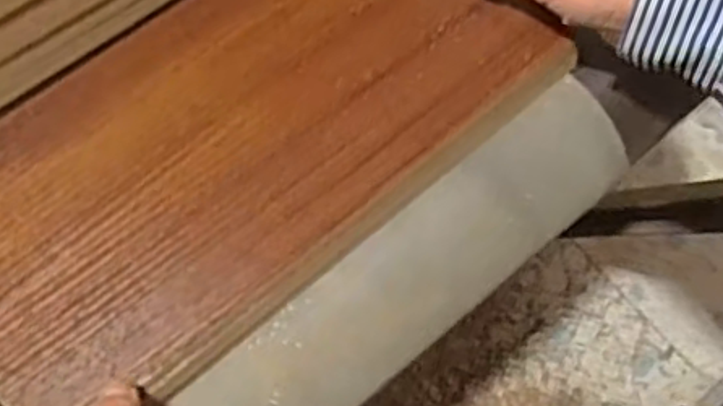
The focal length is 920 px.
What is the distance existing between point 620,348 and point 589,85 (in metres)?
0.747

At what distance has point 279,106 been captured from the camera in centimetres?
55.2

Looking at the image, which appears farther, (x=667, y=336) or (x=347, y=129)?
(x=667, y=336)

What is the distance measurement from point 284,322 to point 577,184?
0.681ft

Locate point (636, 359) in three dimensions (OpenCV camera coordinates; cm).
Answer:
(38.0, 21.6, 125.9)

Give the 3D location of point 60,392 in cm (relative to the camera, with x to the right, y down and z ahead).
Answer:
(-15.1, 9.5, 48.3)

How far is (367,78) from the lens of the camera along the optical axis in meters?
0.563

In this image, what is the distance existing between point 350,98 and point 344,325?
0.444ft

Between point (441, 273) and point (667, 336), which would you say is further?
point (667, 336)

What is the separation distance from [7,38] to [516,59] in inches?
11.83

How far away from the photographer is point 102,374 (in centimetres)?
48.6

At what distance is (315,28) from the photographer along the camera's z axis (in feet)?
1.906

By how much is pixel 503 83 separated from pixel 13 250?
298mm

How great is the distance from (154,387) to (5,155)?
0.171 m

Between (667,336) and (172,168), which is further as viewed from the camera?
(667,336)

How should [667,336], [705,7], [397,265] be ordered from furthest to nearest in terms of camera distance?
[667,336]
[397,265]
[705,7]

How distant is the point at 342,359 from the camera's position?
0.547 metres

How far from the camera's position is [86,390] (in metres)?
0.482

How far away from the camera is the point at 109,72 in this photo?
578 millimetres

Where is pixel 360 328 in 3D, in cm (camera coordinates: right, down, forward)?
(0.0, 7.4, 55.2)

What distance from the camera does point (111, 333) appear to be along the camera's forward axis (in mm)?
498

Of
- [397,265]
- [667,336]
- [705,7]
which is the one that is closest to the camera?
[705,7]

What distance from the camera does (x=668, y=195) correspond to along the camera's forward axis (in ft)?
3.000
